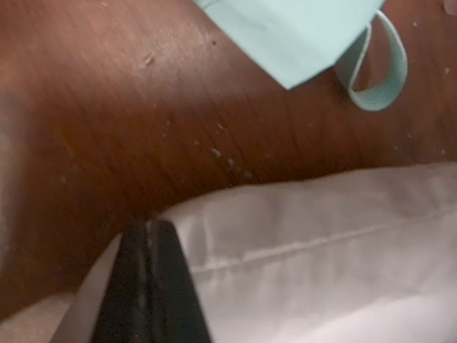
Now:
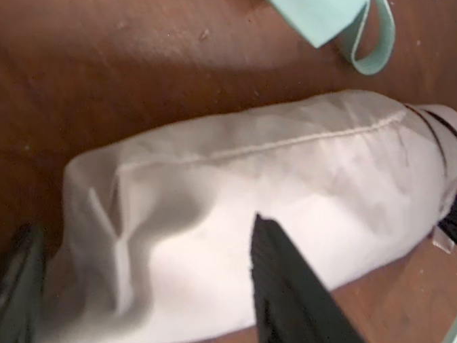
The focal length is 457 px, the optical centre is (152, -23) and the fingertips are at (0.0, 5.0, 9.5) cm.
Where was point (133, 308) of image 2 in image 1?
out of view
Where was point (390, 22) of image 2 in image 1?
[400, 51]
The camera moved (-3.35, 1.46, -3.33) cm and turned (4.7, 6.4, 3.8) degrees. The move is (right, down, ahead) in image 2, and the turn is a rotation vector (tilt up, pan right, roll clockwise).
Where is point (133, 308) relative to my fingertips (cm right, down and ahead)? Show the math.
Match in image 1: out of view, so can't triangulate
Depth by eye ≈ 10.7 cm
Right of the camera ≈ -0.4 cm
Down from the camera ≈ 7.2 cm
From the fingertips = (right, down, depth) - fingertips = (-0.4, 7.2, 10.7) - (0.0, 5.0, 9.5) = (-0.4, 2.2, 1.2) cm
Between the fingers? no
